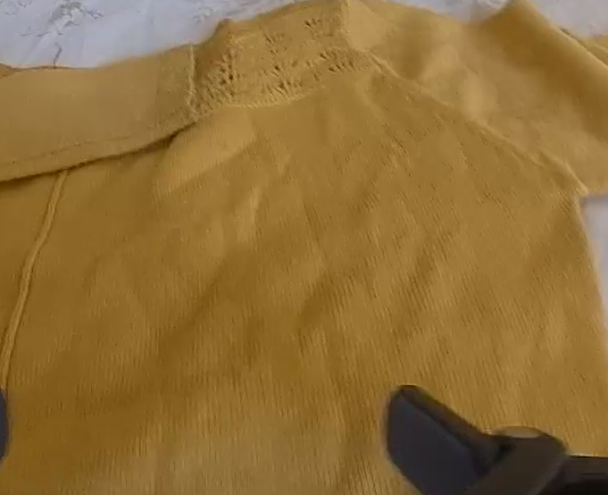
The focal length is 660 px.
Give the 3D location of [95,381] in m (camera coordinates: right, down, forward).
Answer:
(-0.060, 0.039, 0.185)

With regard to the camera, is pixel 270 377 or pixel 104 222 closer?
pixel 270 377

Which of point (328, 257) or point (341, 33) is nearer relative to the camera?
point (328, 257)

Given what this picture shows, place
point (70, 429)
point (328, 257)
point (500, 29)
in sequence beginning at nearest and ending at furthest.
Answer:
1. point (70, 429)
2. point (328, 257)
3. point (500, 29)

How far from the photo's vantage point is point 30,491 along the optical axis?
0.157 metres

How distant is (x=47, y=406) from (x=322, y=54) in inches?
8.14

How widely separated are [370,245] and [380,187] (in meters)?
0.029

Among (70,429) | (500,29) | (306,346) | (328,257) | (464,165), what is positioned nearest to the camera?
(70,429)

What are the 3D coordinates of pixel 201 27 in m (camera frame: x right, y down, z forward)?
(-0.054, -0.121, 0.350)

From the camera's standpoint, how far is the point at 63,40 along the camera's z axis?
352 mm

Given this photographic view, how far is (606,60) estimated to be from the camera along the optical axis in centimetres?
30.1

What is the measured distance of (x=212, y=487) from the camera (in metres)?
0.160

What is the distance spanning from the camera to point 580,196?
23.4cm

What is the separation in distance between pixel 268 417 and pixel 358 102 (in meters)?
0.152

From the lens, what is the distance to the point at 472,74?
0.293 m

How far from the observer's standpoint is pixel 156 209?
0.237m

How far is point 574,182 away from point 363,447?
0.133 m

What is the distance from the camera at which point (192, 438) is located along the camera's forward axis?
0.169m

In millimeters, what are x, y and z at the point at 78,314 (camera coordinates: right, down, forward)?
(-72, 21, 204)

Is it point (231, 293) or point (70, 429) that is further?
point (231, 293)

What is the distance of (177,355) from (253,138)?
10.6 centimetres

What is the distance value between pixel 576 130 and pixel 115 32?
24.8cm

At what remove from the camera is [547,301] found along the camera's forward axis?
0.201 meters
